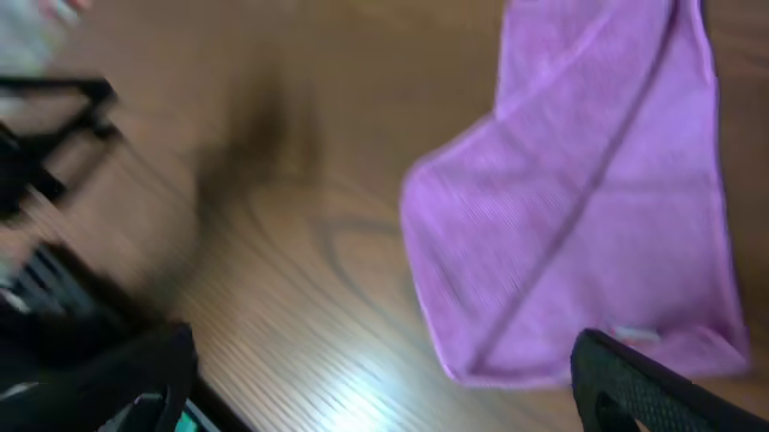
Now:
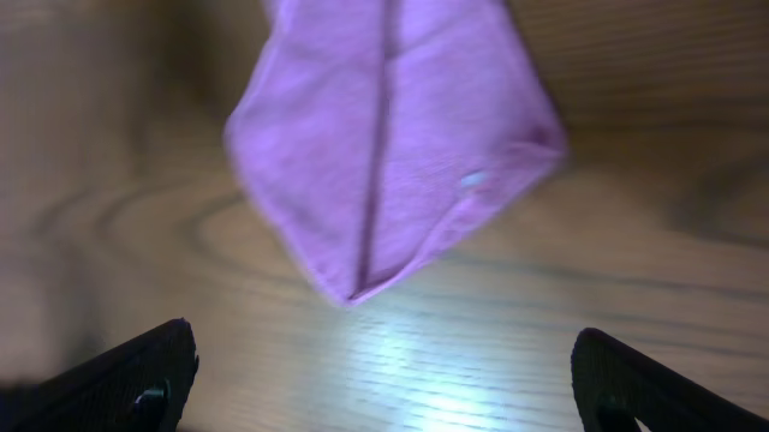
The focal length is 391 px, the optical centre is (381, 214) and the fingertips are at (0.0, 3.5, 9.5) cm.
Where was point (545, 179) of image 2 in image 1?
[718, 376]
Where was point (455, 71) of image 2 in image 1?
[650, 228]
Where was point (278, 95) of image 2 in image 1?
[474, 166]
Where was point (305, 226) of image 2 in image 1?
[445, 288]
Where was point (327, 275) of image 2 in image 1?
[446, 343]
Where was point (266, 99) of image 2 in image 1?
[461, 163]
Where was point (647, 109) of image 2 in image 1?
out of view
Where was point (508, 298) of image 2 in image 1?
out of view
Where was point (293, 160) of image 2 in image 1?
[461, 226]
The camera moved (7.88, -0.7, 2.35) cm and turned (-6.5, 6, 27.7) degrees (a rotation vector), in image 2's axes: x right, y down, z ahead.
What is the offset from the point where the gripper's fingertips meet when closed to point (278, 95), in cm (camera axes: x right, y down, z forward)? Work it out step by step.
In image 1: (474, 166)
Lens distortion: small
With the camera's turn undone = (474, 166) rotated by (6.5, -6, -27.7) degrees = (391, 94)
Shift in x = 391 - 278 = 113 px
Pixels from centre = 391 - 381 = 10 px
Depth = (focal length * move right - pixels from centre * move ahead) / shift = (391 * 7.88 - 10 * 2.35) / 113 = (3081.08 - 23.5) / 113 = 3057.58 / 113 = 27.1 cm
Right of the camera = (x - centre x) * depth / focal length = (278 - 381) * 27.1 / 391 = -7.1 cm
Down from the camera = (y - centre y) * depth / focal length = (95 - 214) * 27.1 / 391 = -8.2 cm
From the fingertips = (right, down, depth) - fingertips = (-7.1, -8.2, 27.1) - (0.0, 3.5, 9.5) = (-7.1, -11.7, 17.6) cm
Between the fingers? no
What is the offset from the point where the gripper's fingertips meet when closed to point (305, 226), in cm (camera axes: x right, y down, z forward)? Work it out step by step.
In image 1: (445, 288)
Lens distortion: small
With the camera's turn undone = (445, 288) rotated by (6.5, -6, -27.7) degrees = (420, 216)
Shift in x = 420 - 305 = 115 px
Pixels from centre = 420 - 381 = 39 px
Depth = (focal length * move right - pixels from centre * move ahead) / shift = (391 * 7.88 - 39 * 2.35) / 115 = (3081.08 - 91.65) / 115 = 2989.43 / 115 = 26.0 cm
Right of the camera = (x - centre x) * depth / focal length = (305 - 381) * 26.0 / 391 = -5.1 cm
Down from the camera = (y - centre y) * depth / focal length = (226 - 214) * 26.0 / 391 = 0.8 cm
From the fingertips = (right, down, depth) - fingertips = (-5.1, 0.8, 26.0) - (0.0, 3.5, 9.5) = (-5.1, -2.7, 16.5) cm
Between the fingers? no
